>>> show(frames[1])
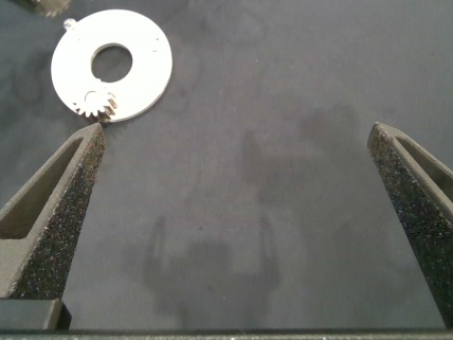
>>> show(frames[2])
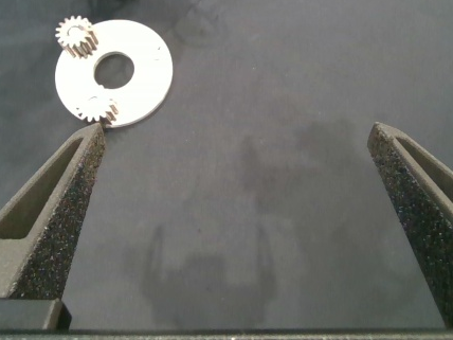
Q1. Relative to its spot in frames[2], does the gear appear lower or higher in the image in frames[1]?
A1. lower

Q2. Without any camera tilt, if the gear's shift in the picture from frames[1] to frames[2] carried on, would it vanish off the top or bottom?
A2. top

